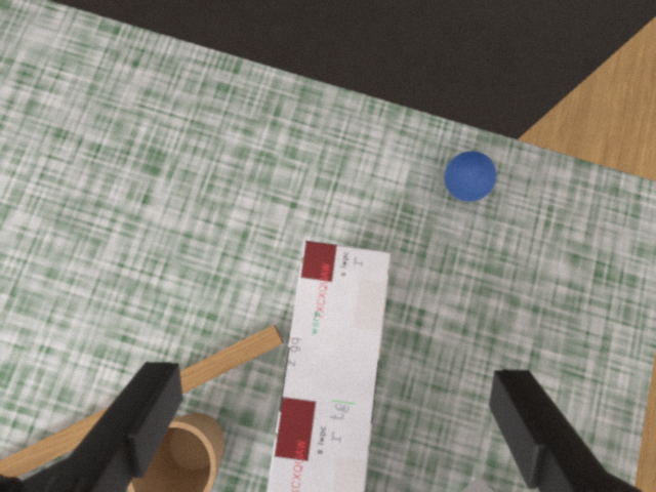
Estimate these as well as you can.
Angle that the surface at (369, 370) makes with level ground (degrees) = 0
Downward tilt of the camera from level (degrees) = 80
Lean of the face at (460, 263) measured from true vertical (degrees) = 90
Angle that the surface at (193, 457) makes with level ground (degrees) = 0
